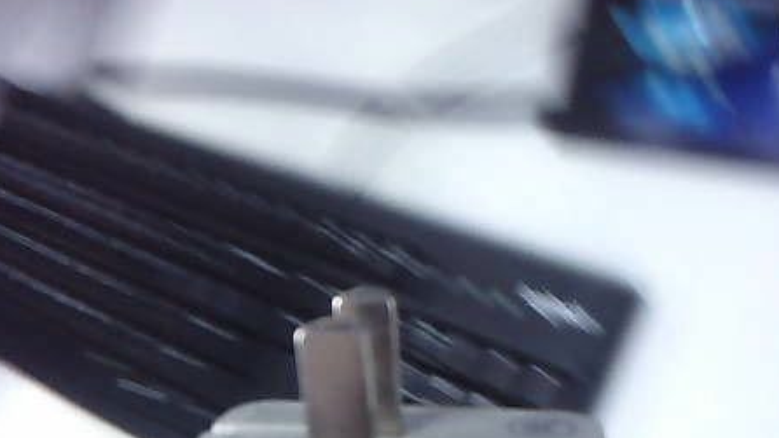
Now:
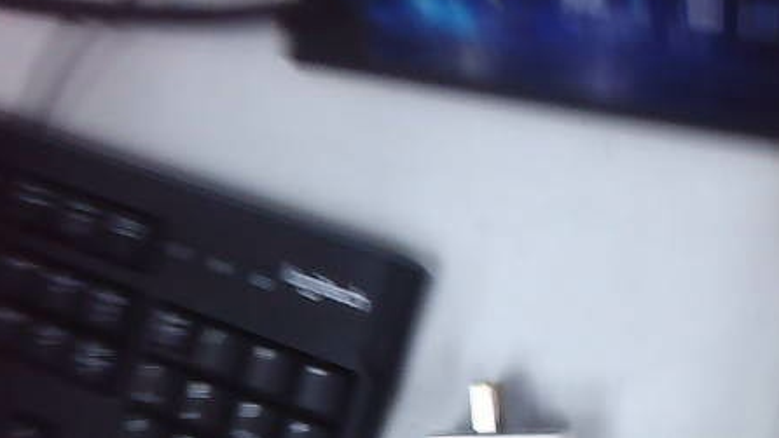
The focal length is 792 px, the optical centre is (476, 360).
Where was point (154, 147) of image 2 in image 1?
[434, 205]
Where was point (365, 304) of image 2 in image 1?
[598, 323]
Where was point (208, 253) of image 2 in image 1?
[475, 282]
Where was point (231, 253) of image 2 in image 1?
[493, 282]
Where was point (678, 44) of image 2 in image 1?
out of view
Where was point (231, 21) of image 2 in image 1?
[500, 110]
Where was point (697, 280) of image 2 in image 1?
out of view
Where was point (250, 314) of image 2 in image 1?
[505, 330]
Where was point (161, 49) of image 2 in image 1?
[445, 132]
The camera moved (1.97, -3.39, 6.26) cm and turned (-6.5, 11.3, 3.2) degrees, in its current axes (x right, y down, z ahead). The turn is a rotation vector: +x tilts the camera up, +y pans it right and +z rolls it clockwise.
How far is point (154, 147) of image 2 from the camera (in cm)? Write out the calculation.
In image 1: (434, 205)
Lens distortion: small
Without the rotation = (434, 205) rotated by (6.5, -11.3, -3.2) degrees = (258, 110)
Parallax in x = 258 - 154 = 104 px
Pixels from centre = 258 - 476 = -218 px
Depth = (focal length × move right - pixels from centre × move ahead) / parallax = (792 × 1.97 - (-218) × 6.26) / 104 = (1560.24 - (-1364.68)) / 104 = 2924.92 / 104 = 28.1 cm
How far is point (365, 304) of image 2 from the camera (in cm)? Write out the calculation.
In image 1: (598, 323)
Lens distortion: small
Without the rotation = (598, 323) rotated by (6.5, -11.3, -3.2) degrees = (436, 230)
Parallax in y = 230 - 304 = -74 px
Pixels from centre = 230 - 360 = -130 px
Depth = (focal length × move down - pixels from centre × move ahead) / parallax = (792 × (-3.39) - (-130) × 6.26) / (-74) = (-2684.88 - (-813.8)) / (-74) = -1871.08 / (-74) = 25.3 cm
